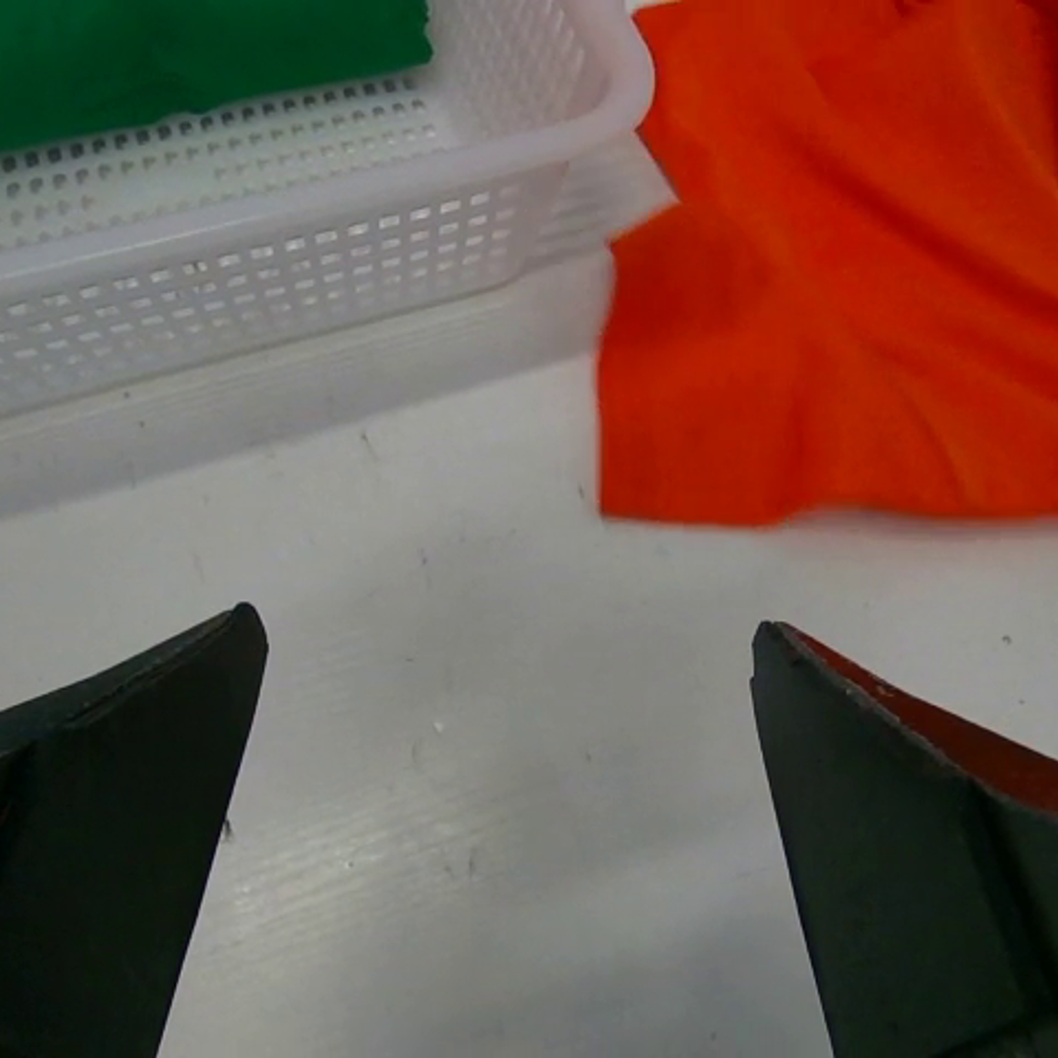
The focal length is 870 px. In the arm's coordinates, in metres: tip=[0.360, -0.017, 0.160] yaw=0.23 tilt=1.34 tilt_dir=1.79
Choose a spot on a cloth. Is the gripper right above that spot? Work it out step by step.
Cloth: at (942, 281)
Spot straight below the gripper: (506, 790)
Gap right in the picture ≈ 0.181 m
Gap up in the picture ≈ 0.210 m
Picture right, in the arm's axes = (cos(yaw), sin(yaw)) = (cos(0.23), sin(0.23)) = (0.974, 0.228)
Picture up, in the arm's axes = (-sin(yaw), cos(yaw)) = (-0.228, 0.974)
Move = gap right × picture right + gap up × picture up = 0.181 × (0.974, 0.228) + 0.210 × (-0.228, 0.974) = (0.128, 0.246) m
New position = tip + move = (0.360, -0.017) + (0.128, 0.246) = (0.488, 0.229) m
Distance to move = √(0.128² + 0.246²) = 0.277 m
Lined up (within 0.02 m)? 0.277 ≥ 0.02, so no
